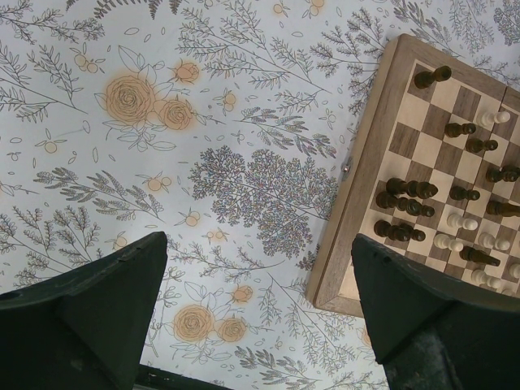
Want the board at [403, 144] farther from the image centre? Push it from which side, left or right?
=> left
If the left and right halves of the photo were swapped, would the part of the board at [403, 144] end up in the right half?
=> no
